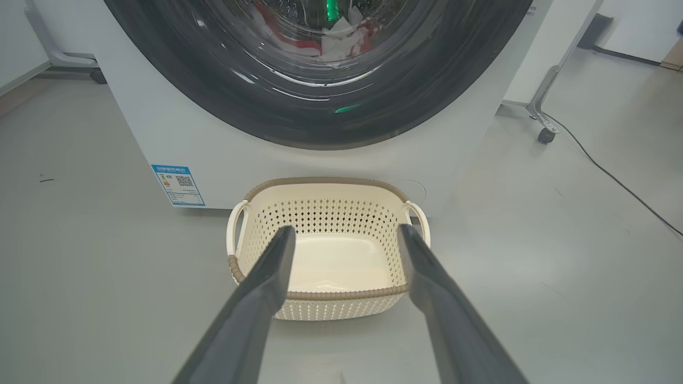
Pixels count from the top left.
Is the basket seen at (325,182) more distant from the camera than 30 cm?
Options: Yes | No
Yes

Compare the blue sticker seen at (179,183) with the surface at (502,276): which one is closer to the camera?
Options: the blue sticker seen at (179,183) | the surface at (502,276)
the blue sticker seen at (179,183)

How far away does the washing machine door seen at (427,80) sit from the point where this was shot?
Options: 46 cm | 32 cm
32 cm

